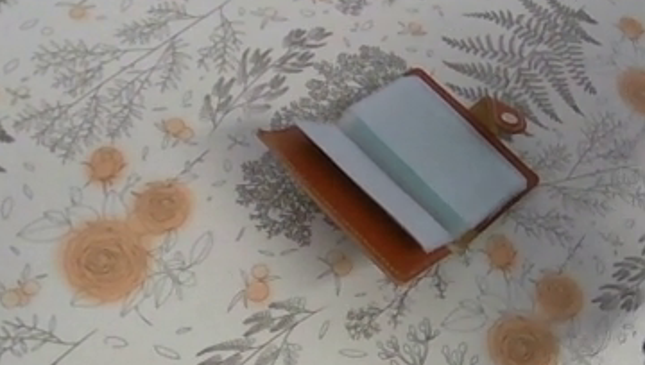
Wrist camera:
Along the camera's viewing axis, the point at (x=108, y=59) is 17.7 in out.
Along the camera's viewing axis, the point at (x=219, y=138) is 17.1 in out.
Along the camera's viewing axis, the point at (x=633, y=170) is 19.0 in out.
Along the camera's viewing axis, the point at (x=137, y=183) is 16.2 in out.
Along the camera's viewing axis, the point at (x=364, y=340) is 15.3 in out.
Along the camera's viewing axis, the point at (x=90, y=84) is 17.2 in out.
